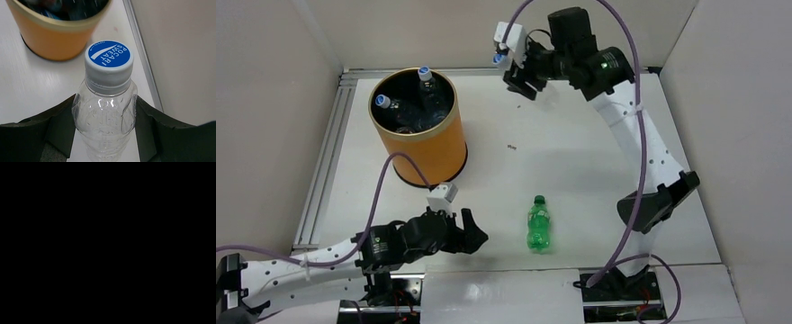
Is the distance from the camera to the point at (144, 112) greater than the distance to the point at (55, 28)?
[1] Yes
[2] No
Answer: 2
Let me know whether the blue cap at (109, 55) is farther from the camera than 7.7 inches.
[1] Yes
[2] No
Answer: 2
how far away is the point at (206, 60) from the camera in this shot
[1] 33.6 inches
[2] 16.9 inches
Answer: 2
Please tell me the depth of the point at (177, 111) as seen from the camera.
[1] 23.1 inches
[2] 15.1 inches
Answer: 1
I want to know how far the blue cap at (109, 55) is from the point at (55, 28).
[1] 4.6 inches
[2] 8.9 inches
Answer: 2
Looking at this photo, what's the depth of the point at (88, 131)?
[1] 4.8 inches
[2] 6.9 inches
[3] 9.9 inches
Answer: 1
